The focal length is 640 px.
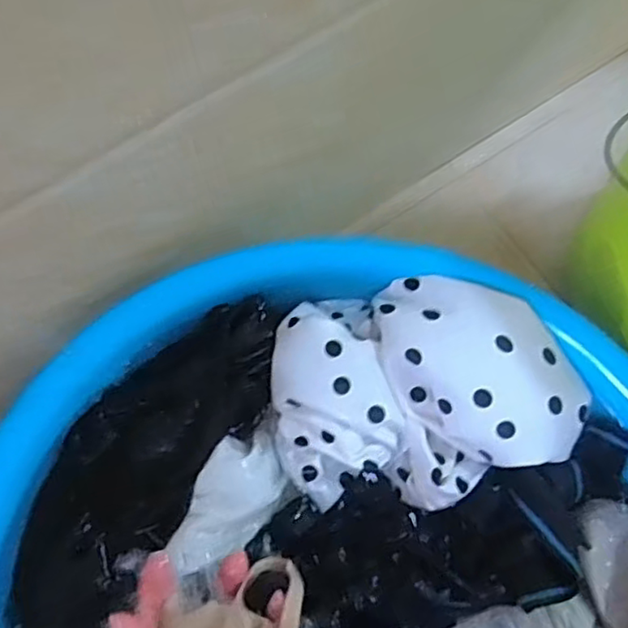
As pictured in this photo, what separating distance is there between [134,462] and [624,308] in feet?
1.28

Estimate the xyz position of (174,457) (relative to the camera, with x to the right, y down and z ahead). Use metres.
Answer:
(-0.093, 0.096, 0.429)

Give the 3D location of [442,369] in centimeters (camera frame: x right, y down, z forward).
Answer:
(8.1, 3.5, 40.5)

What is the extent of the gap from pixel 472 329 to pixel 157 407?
0.22 m

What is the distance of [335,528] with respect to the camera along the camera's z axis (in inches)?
16.59

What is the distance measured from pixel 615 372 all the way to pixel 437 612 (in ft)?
0.64

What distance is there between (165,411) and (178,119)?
0.20 m

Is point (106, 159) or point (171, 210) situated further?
point (171, 210)

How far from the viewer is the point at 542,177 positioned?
0.66 meters

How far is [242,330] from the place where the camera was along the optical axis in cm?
44.7

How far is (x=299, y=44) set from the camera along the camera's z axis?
363mm

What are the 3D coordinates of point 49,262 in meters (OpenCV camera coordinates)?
(-0.166, -0.032, 0.403)

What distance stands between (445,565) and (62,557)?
0.792ft

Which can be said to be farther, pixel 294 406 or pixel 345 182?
pixel 345 182

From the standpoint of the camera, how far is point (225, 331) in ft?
1.45

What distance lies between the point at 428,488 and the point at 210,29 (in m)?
0.29

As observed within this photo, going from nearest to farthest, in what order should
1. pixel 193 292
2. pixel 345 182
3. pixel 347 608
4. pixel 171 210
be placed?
pixel 347 608, pixel 171 210, pixel 193 292, pixel 345 182

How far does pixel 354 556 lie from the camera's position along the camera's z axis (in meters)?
0.41

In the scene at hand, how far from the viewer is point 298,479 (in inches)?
16.71

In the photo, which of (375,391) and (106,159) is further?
(375,391)

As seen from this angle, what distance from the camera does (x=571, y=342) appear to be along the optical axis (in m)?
0.44

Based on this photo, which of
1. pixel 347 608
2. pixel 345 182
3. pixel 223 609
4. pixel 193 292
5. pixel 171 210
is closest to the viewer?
pixel 223 609

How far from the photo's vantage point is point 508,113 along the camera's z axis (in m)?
0.63
